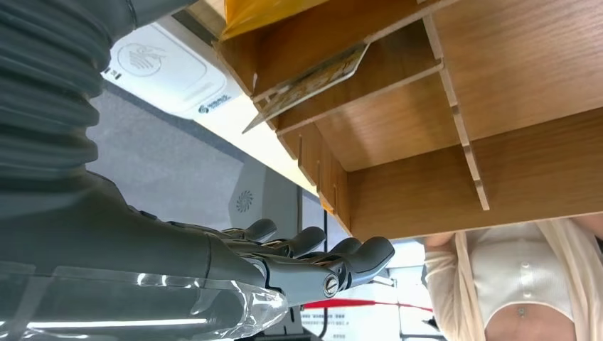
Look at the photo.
Is the camera more than 20 in away from the point located at column 166, row 67?
no
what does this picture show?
A dark robot hand with a ribbed sleeve reaches beside a compartmented wooden shelf unit, with a person in a light top at the lower right.
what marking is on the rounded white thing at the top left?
It has a faint grey swirl-like line graphic, with some small dark lettering nearby.
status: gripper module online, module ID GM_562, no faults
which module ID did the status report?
The status reported module ID GM_562.
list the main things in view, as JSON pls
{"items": ["dark robot hand with ribbed sleeve", "wooden shelf unit with dividers", "rounded white object with grey graphic", "yellow-orange item", "thin flat item in the shelf", "person in a light top", "red strip"]}
